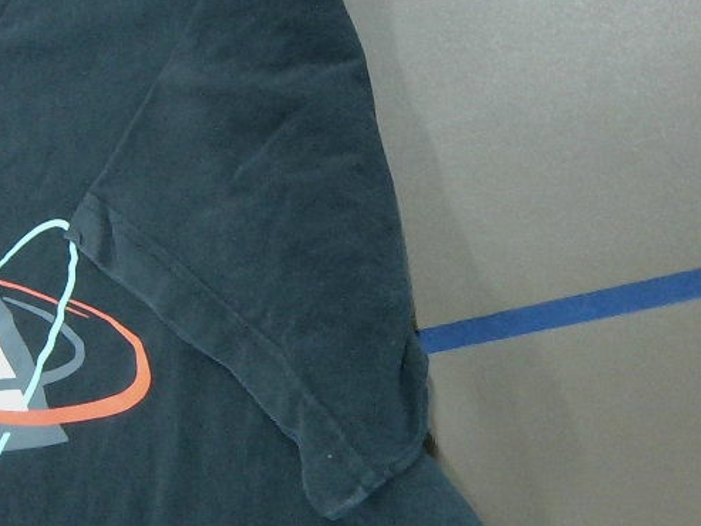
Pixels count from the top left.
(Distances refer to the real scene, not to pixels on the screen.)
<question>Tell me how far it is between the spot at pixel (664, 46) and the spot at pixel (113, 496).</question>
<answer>28.9 centimeters</answer>
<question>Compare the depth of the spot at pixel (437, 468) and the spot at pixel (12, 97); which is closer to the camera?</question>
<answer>The spot at pixel (437, 468)</answer>
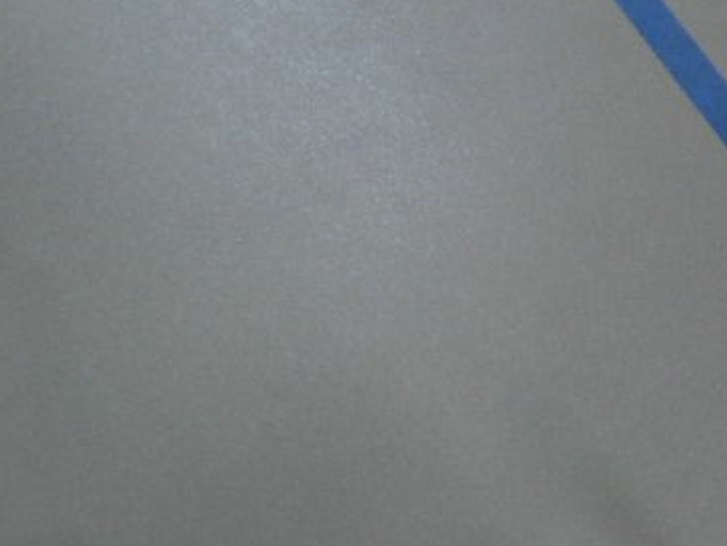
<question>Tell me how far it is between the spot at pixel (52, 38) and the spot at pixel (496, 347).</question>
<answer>14.1 centimeters</answer>
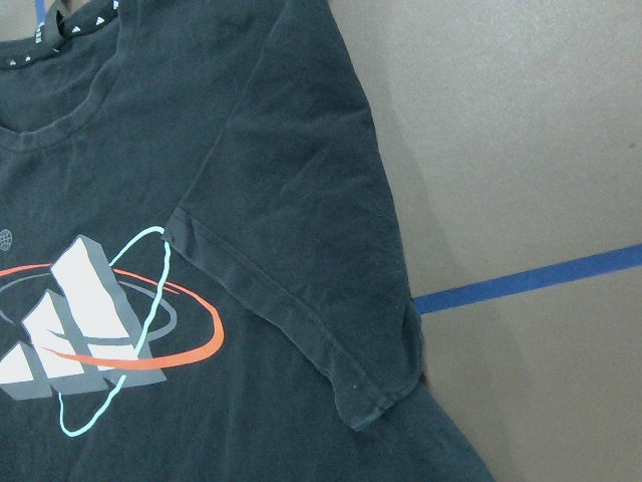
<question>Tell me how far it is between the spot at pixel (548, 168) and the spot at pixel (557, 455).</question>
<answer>14.3 centimeters</answer>
